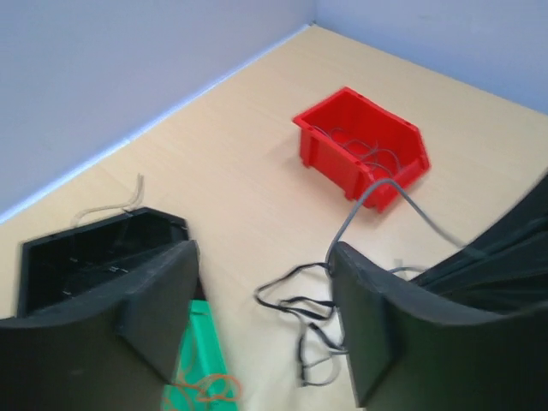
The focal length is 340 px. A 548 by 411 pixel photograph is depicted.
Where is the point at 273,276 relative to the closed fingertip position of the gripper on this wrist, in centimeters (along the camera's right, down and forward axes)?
(0.2, 6.9, 28.2)

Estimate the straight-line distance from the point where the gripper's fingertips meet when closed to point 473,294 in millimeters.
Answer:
115

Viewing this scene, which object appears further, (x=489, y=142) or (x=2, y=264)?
(x=489, y=142)

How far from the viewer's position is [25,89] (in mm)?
428

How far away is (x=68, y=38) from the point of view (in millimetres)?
435

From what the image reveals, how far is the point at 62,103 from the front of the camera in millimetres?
473

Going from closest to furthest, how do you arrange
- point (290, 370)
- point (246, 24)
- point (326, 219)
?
point (290, 370) → point (326, 219) → point (246, 24)

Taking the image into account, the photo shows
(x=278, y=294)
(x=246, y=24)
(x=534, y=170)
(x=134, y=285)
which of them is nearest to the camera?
(x=134, y=285)

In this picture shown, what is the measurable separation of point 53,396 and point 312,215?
1.433 feet

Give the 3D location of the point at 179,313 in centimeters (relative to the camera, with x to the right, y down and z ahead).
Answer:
(-3.6, 3.9, 12.5)

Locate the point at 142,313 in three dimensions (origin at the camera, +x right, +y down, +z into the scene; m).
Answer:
(-0.036, 0.028, 0.091)

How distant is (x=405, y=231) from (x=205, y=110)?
1.361 ft

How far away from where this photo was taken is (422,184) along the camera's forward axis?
20.39 inches

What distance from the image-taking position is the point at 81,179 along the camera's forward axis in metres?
0.531

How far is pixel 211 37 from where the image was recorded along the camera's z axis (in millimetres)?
613

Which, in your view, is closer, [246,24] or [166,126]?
[166,126]

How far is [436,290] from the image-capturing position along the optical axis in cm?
18.4

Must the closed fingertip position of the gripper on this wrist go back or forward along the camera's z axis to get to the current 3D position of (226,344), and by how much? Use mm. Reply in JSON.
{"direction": "forward", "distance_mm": 233}

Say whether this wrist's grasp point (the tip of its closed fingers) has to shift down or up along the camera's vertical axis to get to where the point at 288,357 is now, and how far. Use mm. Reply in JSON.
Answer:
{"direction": "down", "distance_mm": 149}

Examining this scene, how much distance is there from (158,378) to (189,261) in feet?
0.156

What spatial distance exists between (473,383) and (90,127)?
595 mm

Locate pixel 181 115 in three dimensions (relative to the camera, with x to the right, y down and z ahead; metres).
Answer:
(-0.175, -0.177, 0.620)

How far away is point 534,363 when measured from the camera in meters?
0.039

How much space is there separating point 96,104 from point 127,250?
246 millimetres

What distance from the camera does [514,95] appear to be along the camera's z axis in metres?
0.647

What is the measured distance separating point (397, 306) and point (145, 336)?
2.67 inches
